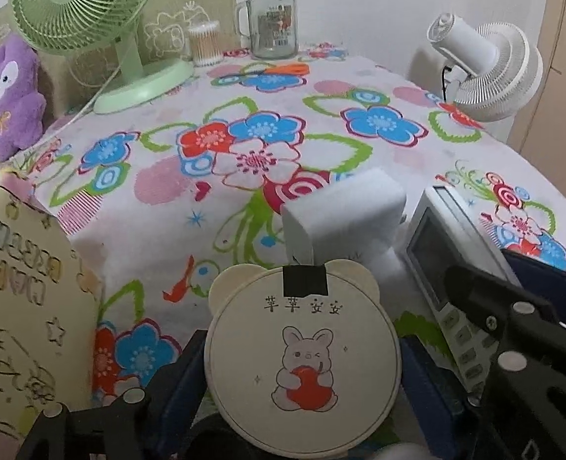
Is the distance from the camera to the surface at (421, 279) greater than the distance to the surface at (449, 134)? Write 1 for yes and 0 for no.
0
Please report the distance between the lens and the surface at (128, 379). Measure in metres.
0.127 m
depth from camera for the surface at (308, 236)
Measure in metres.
0.124 m
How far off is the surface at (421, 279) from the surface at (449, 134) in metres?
0.192 m
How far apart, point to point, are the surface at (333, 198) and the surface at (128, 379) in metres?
0.135 m
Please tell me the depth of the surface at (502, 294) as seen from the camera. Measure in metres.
0.078 m
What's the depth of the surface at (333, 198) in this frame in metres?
0.134 m
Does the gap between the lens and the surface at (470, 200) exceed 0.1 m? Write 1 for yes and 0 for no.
1
